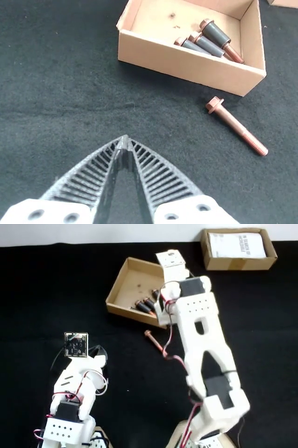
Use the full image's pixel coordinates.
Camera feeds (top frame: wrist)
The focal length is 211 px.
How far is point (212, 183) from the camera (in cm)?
18.1
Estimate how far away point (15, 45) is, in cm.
20.8
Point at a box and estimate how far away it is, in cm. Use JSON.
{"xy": [186, 63], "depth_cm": 19.6}
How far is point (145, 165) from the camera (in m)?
0.102
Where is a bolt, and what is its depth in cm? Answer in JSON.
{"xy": [238, 128], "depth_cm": 20.2}
